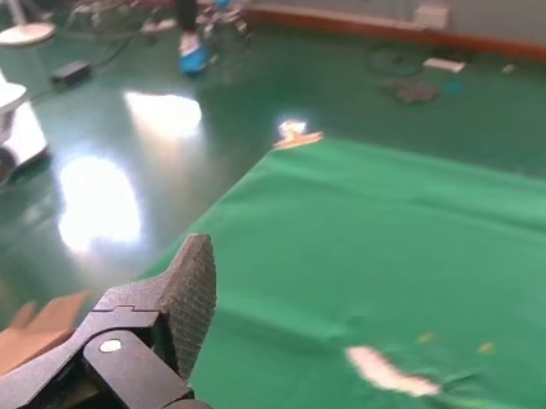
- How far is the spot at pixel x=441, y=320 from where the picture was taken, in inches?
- Approx. 22.5 in
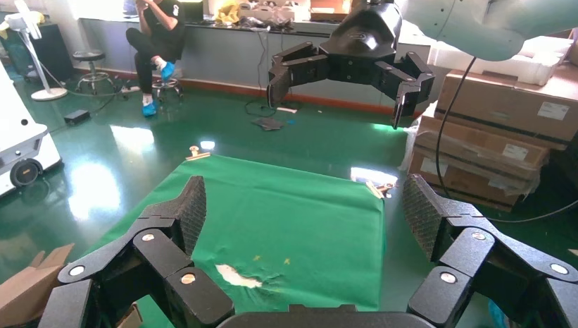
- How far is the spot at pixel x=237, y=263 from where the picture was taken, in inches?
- Approx. 24.1 in
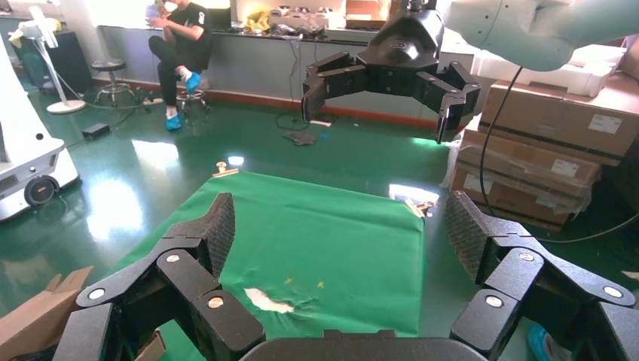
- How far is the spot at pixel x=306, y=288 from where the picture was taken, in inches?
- Approx. 24.2 in
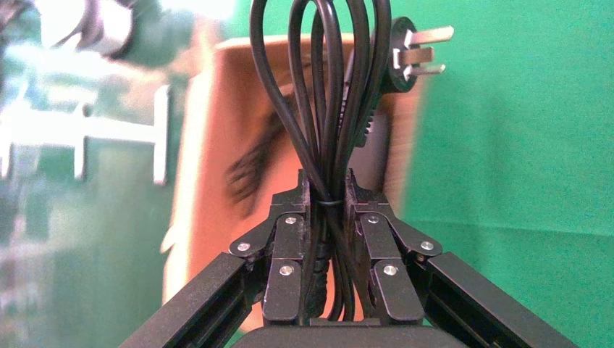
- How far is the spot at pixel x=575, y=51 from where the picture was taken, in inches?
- Approx. 8.3 in
